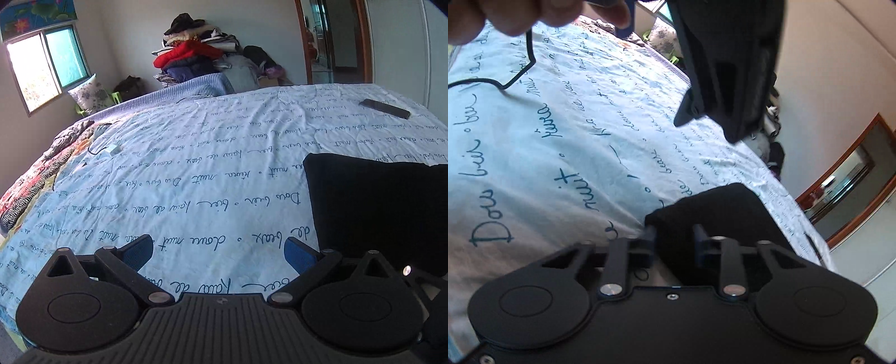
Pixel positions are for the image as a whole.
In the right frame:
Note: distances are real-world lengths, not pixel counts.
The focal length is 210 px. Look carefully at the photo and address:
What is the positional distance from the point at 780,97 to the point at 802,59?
66.0 centimetres

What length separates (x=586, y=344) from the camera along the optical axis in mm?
35

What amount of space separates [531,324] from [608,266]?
0.123 feet

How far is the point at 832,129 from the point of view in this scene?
6.225 ft

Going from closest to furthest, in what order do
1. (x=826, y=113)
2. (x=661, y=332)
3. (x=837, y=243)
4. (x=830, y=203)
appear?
(x=661, y=332), (x=837, y=243), (x=826, y=113), (x=830, y=203)

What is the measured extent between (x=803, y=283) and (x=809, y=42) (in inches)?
122.86

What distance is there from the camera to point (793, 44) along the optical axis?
1932 mm

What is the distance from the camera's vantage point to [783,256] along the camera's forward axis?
0.075 metres

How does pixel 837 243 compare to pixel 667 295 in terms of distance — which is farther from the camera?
pixel 837 243

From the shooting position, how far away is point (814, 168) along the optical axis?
2.109m

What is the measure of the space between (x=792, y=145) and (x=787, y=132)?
0.173 meters

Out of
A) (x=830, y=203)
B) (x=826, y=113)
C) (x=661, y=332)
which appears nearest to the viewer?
(x=661, y=332)

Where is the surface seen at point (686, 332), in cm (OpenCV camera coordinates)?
(0.4, 3.7, 4.1)

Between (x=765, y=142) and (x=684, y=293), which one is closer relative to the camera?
(x=684, y=293)

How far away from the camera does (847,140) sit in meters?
1.803

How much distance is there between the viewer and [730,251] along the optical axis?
82mm

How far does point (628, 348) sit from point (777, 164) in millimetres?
2540

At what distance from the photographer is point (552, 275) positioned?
0.188 feet

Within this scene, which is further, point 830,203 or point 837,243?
point 830,203

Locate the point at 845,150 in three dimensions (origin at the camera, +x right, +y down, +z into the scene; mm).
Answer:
(2099, -400, 1843)

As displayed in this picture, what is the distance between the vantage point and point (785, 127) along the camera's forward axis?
2.221m

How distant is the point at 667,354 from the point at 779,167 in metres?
2.560

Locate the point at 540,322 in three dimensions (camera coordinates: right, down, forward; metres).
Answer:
(-0.035, 0.037, 0.037)
